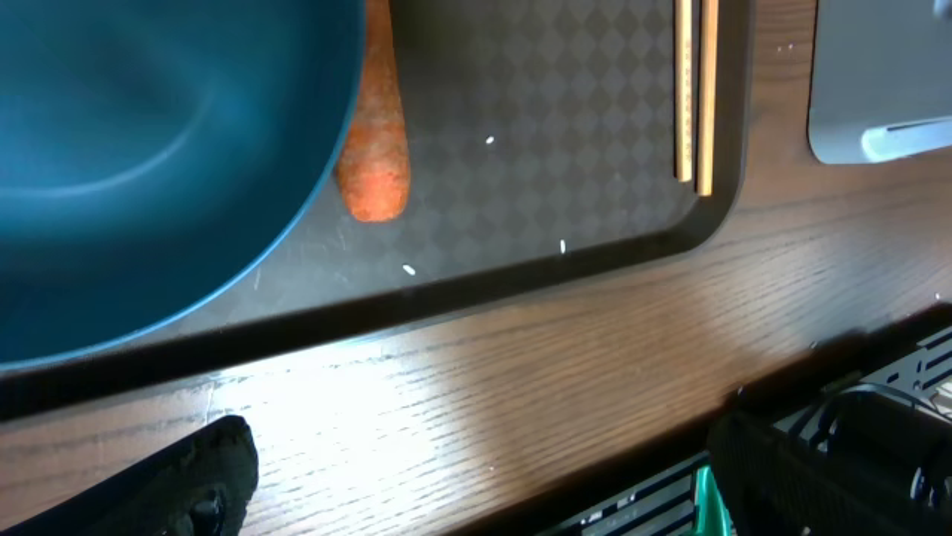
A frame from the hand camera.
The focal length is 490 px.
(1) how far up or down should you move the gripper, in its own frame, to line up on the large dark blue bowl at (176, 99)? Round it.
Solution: Up by 5 centimeters.
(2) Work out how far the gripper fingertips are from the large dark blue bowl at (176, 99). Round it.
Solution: 16 centimeters.
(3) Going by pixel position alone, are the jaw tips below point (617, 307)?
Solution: Yes.
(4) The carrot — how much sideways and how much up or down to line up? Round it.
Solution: Left by 4 centimeters, up by 3 centimeters.
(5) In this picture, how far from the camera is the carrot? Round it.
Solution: 18 centimeters.
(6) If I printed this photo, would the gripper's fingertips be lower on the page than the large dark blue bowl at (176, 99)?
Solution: Yes.
